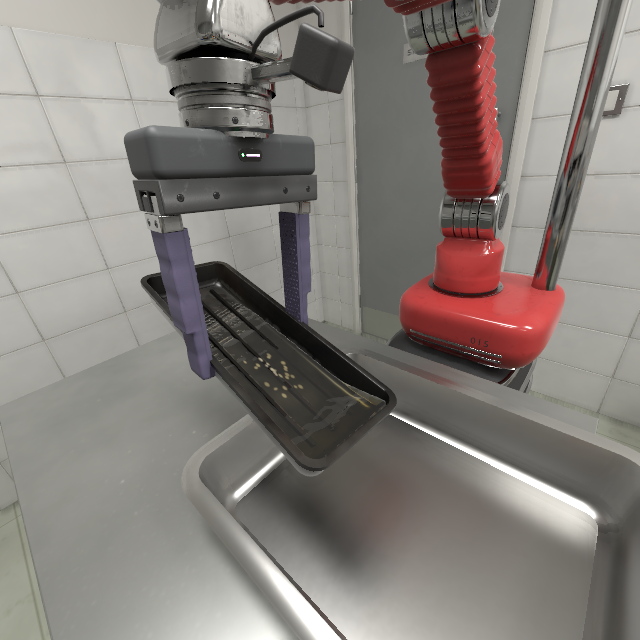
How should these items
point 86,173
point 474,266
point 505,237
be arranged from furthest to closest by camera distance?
point 505,237 > point 86,173 > point 474,266

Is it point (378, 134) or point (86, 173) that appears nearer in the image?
point (86, 173)

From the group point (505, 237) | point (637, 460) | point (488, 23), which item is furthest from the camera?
point (505, 237)

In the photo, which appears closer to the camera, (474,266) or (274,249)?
(474,266)

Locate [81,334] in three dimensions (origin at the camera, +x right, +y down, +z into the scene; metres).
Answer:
(-1.003, 0.061, 1.339)

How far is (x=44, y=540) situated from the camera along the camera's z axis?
11.90 inches

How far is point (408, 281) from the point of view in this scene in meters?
1.88

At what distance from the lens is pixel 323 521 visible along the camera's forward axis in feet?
0.96

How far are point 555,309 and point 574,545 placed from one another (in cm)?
57.0

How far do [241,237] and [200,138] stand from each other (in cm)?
167.6

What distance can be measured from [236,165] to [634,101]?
1493 mm

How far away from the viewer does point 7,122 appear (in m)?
1.04

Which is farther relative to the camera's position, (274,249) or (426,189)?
(274,249)

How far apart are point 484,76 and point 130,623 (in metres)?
0.75

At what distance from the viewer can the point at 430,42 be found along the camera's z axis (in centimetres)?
44.4

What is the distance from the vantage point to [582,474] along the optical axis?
283 mm

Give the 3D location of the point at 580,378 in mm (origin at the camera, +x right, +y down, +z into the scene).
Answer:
(1197, 269, 1464)

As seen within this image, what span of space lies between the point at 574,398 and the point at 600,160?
103.6cm

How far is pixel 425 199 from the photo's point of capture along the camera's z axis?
1.62 metres

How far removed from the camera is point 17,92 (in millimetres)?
1037

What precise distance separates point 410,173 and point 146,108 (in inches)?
48.06

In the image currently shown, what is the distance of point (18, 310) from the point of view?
1.17m

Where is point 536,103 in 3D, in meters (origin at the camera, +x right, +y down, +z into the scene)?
(0.816, -0.816, 1.201)
